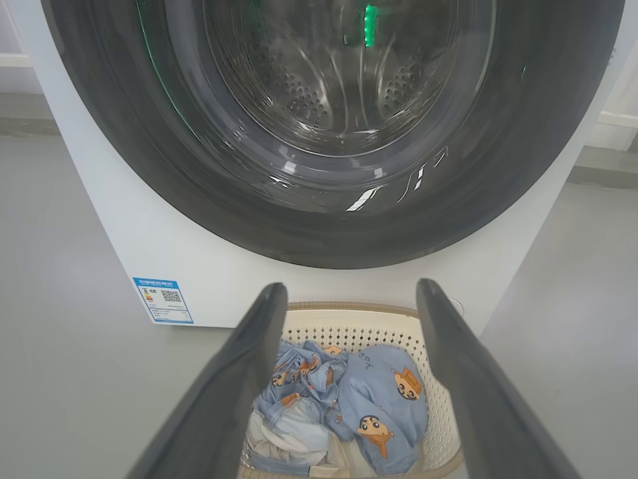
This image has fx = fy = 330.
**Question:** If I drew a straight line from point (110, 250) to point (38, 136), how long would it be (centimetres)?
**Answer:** 74.1

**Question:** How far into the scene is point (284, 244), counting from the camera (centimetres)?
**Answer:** 39.6

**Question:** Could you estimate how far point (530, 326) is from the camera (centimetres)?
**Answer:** 59.2

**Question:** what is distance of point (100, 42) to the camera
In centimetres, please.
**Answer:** 28.7

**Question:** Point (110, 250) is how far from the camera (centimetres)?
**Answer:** 74.6

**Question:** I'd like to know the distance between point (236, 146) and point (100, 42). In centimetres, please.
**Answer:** 14.0

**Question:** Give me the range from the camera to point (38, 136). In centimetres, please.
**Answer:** 116.5

